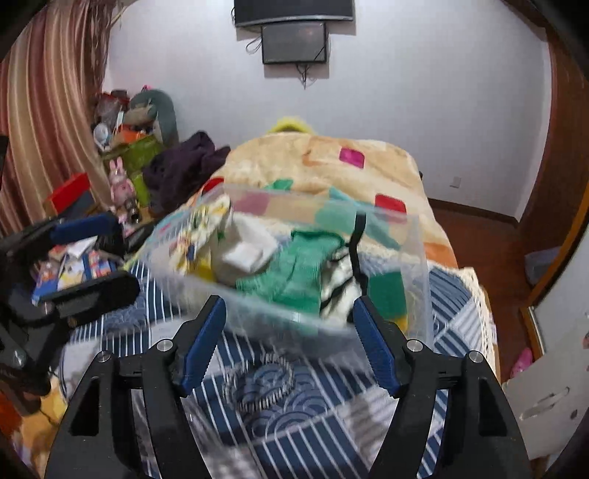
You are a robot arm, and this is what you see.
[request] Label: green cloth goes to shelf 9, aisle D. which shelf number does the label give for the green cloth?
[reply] The label says shelf 9.
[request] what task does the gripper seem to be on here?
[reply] sorting cloth items in a clear bin
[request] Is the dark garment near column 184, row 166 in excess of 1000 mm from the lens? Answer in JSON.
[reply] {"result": false}
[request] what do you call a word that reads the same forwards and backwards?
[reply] It's called a palindrome.
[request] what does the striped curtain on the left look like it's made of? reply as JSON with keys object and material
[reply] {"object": "curtain", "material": "fabric"}
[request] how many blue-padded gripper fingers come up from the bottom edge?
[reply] Two blue-padded fingers come up from the bottom edge.
